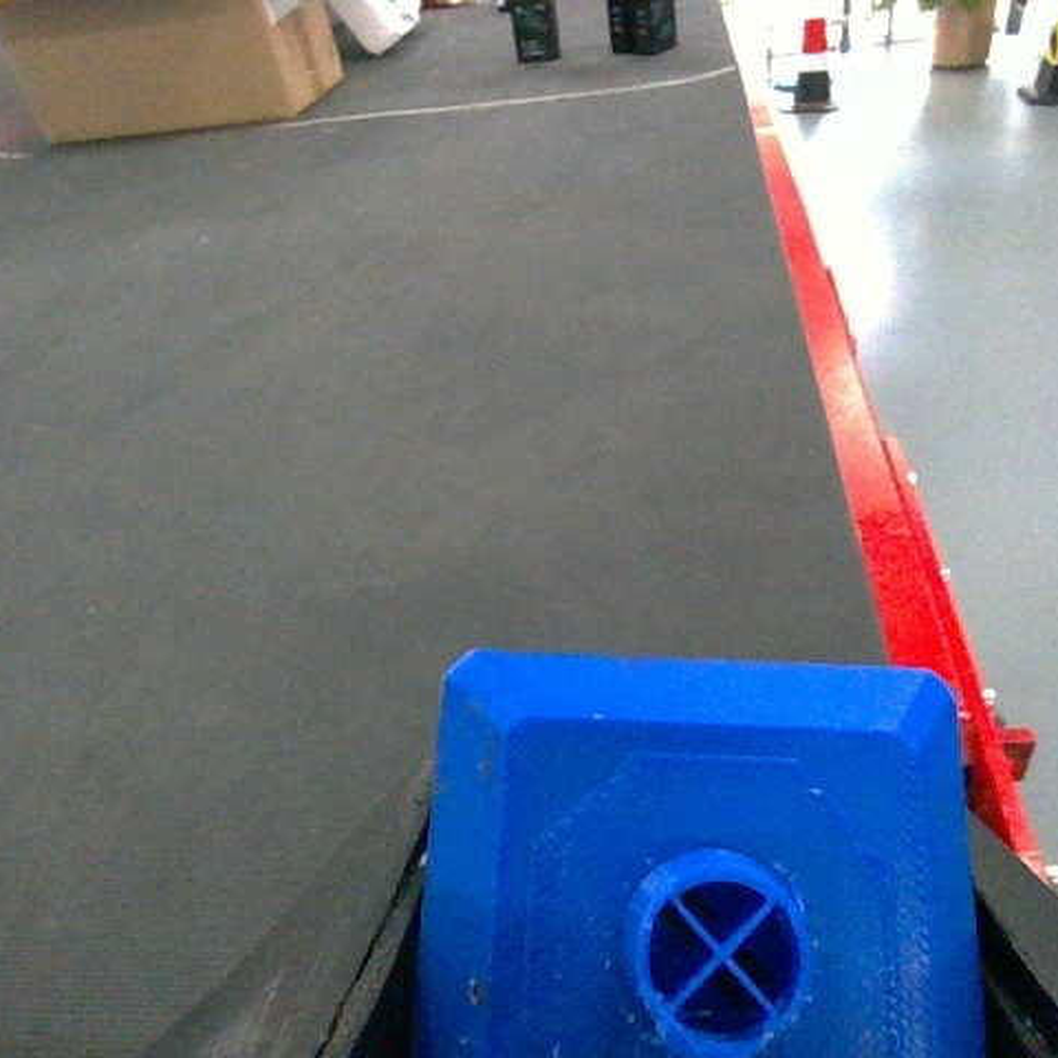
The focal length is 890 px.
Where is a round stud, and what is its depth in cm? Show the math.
Pixel: (706, 871)
Edges: (624, 953), (807, 953)
Apparent size = 807 - 624 = 183 px
True size ≈ 1.3 cm
Distance = focal length × true size / apparent size = 890 × 1.3 / 183 = 6.3 cm
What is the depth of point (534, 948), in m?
0.066
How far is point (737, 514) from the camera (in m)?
0.517
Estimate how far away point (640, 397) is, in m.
0.640
